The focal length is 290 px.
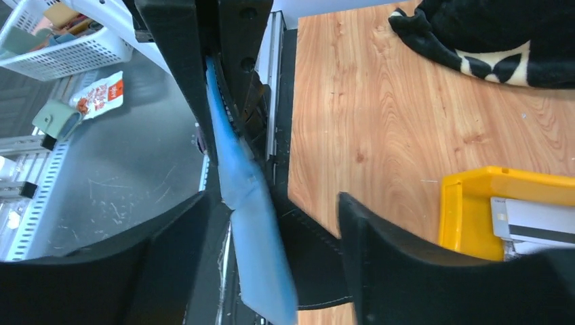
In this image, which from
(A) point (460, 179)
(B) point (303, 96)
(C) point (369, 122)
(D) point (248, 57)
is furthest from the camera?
(B) point (303, 96)

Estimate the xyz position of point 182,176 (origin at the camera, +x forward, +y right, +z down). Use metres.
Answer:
(0.527, -0.186, 0.028)

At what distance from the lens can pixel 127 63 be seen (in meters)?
0.699

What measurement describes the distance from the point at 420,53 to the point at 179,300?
550 mm

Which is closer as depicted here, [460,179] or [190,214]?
[190,214]

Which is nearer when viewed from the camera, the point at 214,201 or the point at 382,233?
the point at 382,233

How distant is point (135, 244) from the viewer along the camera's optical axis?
8.0 cm

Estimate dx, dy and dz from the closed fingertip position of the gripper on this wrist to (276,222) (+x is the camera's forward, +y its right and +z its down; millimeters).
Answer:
(-21, 2, 7)

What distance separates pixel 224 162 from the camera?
0.137 m

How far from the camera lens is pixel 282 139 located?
521 mm

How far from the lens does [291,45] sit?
61.4cm

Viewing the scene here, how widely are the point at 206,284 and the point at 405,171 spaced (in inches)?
13.45

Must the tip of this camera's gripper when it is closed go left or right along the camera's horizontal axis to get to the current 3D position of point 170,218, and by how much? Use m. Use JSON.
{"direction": "left", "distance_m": 0.035}

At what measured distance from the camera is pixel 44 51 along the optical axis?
0.637 meters

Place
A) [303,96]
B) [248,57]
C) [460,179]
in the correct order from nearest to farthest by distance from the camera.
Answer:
[248,57]
[460,179]
[303,96]

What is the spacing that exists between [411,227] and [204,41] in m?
0.368

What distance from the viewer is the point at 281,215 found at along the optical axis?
0.129 meters

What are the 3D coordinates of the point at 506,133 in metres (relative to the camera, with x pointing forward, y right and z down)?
(0.424, 0.325, -0.041)

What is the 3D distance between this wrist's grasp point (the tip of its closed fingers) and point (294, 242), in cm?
2.8

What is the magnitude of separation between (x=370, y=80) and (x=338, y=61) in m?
0.077

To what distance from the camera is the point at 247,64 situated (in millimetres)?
153

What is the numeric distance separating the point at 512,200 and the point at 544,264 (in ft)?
1.384

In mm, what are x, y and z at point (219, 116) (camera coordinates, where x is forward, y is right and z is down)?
(145, -33, -22)

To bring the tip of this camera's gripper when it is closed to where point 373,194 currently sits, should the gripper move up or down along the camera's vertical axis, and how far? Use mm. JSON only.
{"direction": "down", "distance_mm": 31}

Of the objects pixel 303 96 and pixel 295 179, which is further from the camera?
pixel 303 96

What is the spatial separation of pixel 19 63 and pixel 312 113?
0.698 m

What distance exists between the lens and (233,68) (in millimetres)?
150
